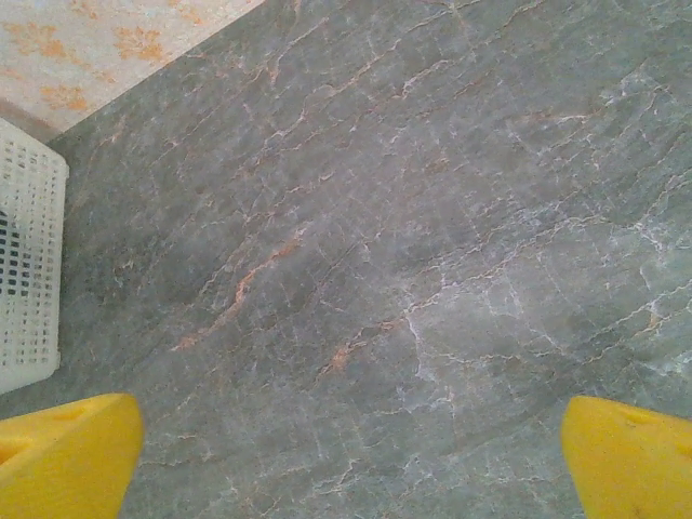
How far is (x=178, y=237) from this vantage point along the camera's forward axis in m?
0.418

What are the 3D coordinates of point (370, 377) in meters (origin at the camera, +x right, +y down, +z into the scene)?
(0.014, 0.086, 0.296)

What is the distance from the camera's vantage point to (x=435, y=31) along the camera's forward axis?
0.310 metres

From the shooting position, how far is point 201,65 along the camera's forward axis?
0.439 meters

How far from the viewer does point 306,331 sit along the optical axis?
1.076 ft

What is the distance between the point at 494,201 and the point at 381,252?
0.279 feet

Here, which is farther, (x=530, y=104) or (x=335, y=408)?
(x=335, y=408)

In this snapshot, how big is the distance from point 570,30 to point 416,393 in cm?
25.1

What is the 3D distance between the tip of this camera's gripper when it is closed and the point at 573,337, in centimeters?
19.3

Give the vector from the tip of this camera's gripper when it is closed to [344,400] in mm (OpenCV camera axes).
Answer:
(-5, 69, 210)

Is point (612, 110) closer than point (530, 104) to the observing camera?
Yes

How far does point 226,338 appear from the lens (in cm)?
36.8

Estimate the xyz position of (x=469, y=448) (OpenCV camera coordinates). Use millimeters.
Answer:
(73, 118, 257)

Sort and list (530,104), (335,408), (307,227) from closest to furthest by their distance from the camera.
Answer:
(530,104) < (335,408) < (307,227)

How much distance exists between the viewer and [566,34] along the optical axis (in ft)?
0.867

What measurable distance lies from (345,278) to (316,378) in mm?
79

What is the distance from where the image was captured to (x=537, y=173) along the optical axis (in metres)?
0.261

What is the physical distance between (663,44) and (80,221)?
58.1 cm

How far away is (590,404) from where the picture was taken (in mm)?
84

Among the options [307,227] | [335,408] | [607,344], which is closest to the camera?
[607,344]

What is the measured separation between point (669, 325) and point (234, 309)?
0.307m

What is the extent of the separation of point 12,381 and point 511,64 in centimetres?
54.8

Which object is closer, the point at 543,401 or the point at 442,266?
the point at 543,401

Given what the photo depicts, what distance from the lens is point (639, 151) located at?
0.236 metres

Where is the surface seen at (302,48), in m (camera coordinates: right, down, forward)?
(-0.043, -0.184, 0.373)

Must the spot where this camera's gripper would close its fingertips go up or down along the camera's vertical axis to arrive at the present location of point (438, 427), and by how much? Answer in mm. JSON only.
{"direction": "down", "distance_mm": 74}

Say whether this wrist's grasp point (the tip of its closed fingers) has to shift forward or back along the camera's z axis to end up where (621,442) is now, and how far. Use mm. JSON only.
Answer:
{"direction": "back", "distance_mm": 19}
